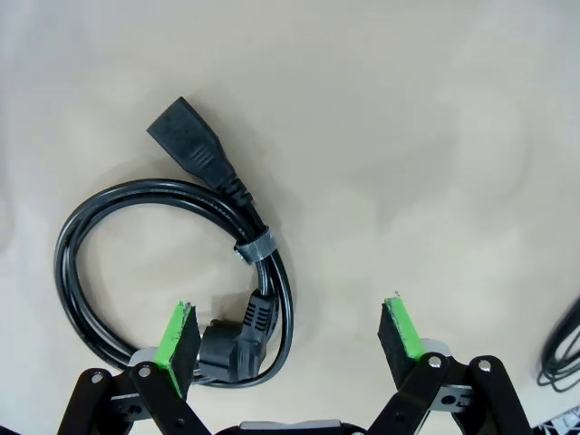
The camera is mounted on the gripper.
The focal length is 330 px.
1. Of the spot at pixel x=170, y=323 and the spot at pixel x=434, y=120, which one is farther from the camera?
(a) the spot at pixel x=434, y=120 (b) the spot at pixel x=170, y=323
a
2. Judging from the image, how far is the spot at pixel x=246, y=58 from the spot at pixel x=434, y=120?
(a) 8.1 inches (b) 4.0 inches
b
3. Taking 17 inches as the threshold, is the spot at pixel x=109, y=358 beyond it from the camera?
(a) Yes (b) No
b
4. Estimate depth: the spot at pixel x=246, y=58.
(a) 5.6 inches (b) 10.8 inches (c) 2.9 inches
a
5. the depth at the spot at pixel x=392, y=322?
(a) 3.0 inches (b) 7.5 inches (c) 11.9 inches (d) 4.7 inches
d
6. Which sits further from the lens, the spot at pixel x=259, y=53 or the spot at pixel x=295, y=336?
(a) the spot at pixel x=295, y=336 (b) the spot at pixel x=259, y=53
a
